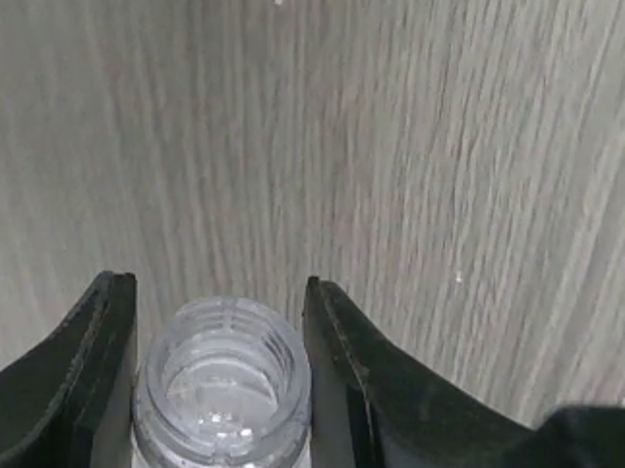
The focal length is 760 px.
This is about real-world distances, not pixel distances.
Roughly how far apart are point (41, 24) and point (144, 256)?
7.5cm

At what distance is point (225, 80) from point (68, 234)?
74 millimetres

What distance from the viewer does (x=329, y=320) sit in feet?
0.378

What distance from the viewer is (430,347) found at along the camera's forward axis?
0.234m

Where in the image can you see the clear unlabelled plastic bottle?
(219, 451)

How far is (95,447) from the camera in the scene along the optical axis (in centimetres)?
9.1

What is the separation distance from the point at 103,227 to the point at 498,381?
0.423ft

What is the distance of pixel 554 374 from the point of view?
9.34 inches

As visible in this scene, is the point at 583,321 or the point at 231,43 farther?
the point at 583,321

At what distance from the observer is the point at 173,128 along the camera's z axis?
18.6cm

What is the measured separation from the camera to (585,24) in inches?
6.28

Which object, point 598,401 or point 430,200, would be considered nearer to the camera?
point 430,200

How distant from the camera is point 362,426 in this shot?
8.4cm

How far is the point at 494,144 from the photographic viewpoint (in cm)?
18.2

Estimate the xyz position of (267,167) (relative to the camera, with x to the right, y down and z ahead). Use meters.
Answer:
(-0.012, -0.017, 0.192)

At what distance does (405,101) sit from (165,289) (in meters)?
0.096

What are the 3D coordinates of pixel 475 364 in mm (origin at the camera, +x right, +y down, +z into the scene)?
(49, 39, 238)

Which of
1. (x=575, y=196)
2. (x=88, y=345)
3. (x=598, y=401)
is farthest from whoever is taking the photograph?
(x=598, y=401)
